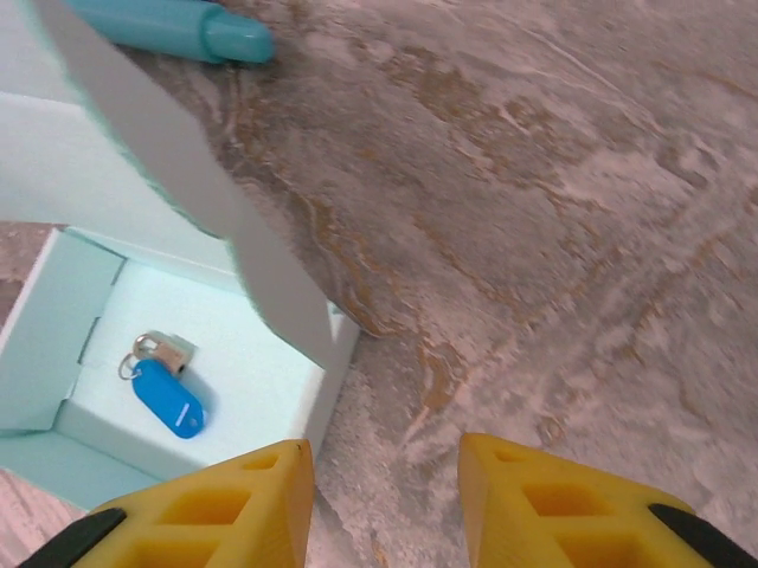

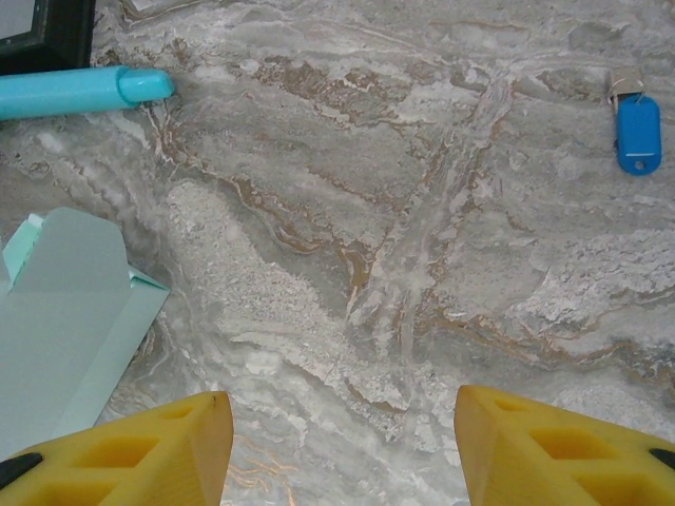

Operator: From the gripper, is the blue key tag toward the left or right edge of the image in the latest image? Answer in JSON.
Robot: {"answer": "right"}
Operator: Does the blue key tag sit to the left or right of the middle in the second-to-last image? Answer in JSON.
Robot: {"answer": "left"}
